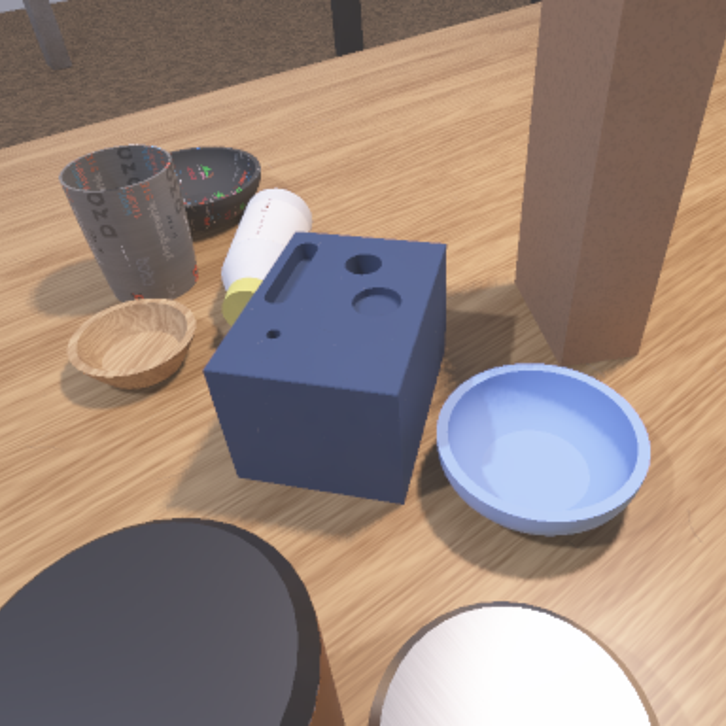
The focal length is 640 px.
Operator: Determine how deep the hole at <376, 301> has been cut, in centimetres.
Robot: 0.4cm.
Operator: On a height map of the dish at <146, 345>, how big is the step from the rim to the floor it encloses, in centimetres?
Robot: 1.5cm.
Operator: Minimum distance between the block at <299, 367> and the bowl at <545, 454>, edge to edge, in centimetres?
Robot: 1.0cm.
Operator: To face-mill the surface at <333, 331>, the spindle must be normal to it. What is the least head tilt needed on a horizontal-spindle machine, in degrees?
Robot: 90°.
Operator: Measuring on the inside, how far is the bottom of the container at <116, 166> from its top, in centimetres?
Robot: 7.5cm.
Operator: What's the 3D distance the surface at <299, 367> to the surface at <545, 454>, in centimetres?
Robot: 12.3cm.
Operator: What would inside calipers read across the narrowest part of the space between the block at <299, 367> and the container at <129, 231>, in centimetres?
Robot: 9.3cm.
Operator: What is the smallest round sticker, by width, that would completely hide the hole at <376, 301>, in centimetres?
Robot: 2.2cm.
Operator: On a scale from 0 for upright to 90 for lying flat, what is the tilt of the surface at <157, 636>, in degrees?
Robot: 90°.
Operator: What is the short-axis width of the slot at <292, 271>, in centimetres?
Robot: 1.2cm.
